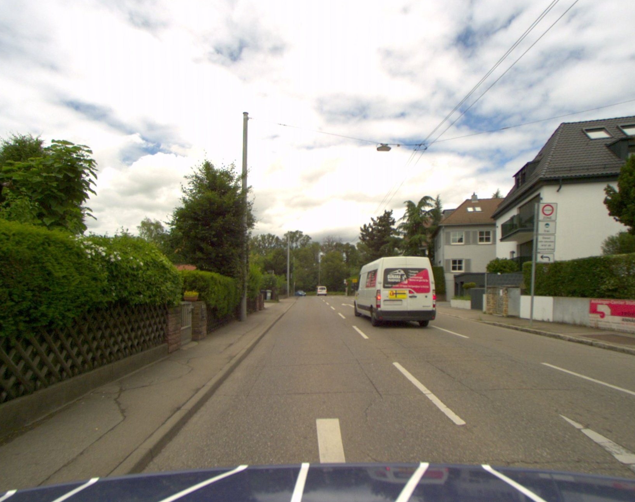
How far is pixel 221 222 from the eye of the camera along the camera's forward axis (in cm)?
1164

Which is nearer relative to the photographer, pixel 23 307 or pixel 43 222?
pixel 23 307

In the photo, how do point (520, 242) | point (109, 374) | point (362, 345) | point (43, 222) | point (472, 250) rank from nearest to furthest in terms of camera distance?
point (109, 374) < point (362, 345) < point (43, 222) < point (520, 242) < point (472, 250)

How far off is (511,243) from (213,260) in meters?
24.0

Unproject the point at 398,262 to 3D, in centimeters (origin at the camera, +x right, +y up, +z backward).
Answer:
(252, -40, -1112)

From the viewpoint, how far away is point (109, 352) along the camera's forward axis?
16.4 feet

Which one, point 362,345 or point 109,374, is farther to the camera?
point 362,345

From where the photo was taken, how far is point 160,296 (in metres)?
6.24

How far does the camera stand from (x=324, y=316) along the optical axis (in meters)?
16.5

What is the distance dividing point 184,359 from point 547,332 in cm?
1049

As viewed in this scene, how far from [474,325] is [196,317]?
8.95 meters

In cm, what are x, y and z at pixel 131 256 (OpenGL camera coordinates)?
(-311, -10, -580)

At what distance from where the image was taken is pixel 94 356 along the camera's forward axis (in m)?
4.67

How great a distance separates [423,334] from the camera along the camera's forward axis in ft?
31.5

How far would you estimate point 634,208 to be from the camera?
11476 mm

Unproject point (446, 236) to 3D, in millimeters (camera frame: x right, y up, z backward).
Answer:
(13597, 1431, -38153)

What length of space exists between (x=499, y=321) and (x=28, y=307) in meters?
14.3

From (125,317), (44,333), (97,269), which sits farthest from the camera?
(125,317)

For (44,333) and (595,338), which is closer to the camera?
(44,333)

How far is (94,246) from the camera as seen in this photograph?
193 inches

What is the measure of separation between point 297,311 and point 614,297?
51.4ft

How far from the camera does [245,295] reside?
45.7 feet

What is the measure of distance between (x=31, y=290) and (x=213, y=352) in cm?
511
